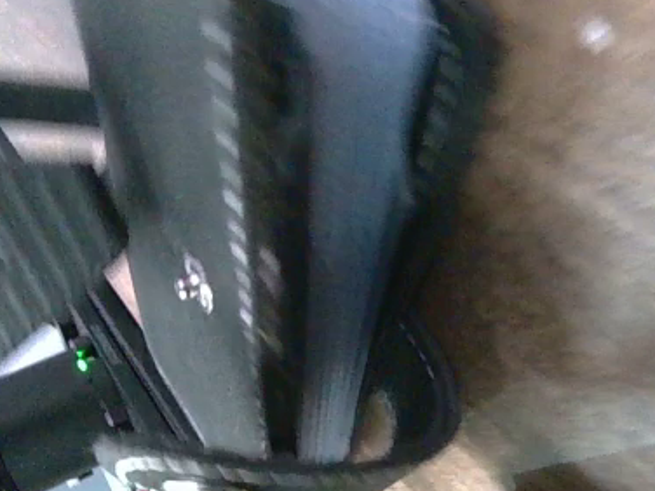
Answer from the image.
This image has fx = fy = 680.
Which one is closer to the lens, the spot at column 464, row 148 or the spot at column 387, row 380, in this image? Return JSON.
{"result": "spot at column 464, row 148"}

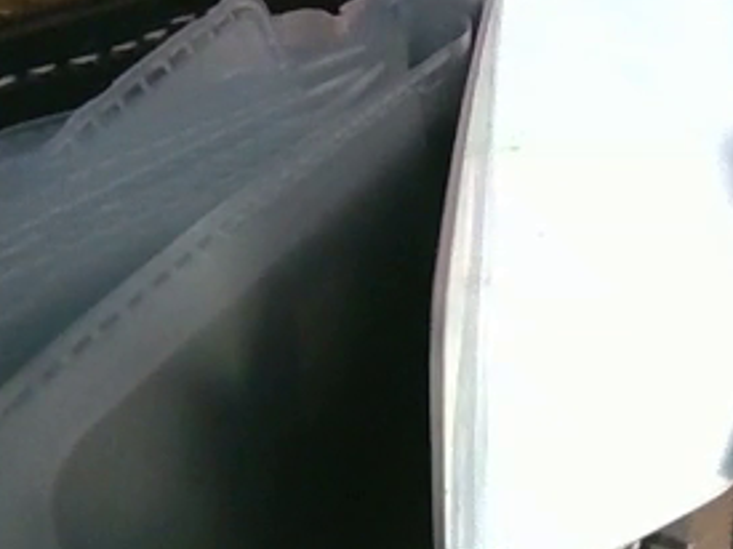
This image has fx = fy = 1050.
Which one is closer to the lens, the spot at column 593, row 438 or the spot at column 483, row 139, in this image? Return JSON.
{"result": "spot at column 483, row 139"}

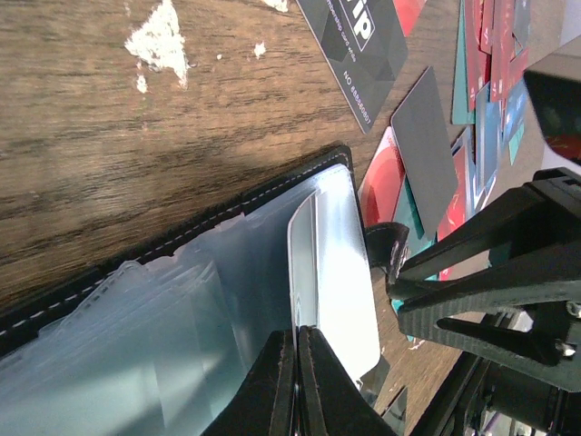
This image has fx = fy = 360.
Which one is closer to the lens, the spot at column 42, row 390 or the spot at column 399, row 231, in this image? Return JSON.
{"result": "spot at column 42, row 390"}

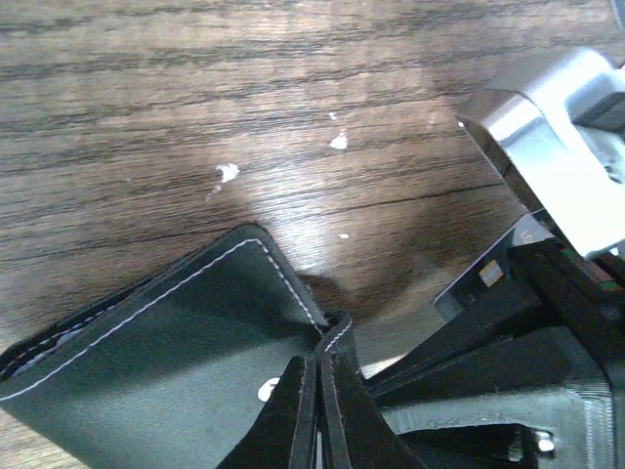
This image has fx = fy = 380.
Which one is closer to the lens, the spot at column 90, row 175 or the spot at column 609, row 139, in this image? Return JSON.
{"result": "spot at column 609, row 139"}

